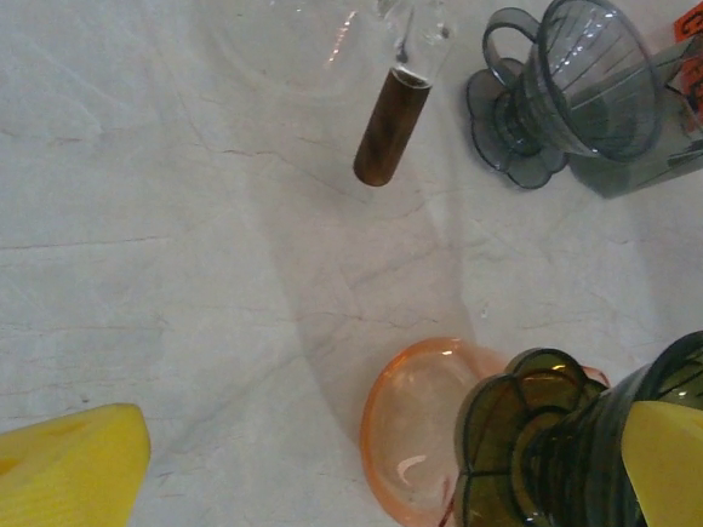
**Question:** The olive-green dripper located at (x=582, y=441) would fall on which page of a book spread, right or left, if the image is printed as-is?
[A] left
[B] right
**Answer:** [B] right

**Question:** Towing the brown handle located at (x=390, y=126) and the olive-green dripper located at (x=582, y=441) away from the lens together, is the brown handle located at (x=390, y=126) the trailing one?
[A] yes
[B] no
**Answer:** [B] no

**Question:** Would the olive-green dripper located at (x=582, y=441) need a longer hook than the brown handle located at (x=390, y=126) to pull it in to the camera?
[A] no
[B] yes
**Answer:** [A] no

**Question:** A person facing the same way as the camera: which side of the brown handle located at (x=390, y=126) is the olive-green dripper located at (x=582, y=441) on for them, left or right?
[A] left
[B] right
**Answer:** [B] right

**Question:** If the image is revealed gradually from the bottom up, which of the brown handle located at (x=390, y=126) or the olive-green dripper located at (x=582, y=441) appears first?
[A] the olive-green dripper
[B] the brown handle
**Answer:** [A] the olive-green dripper

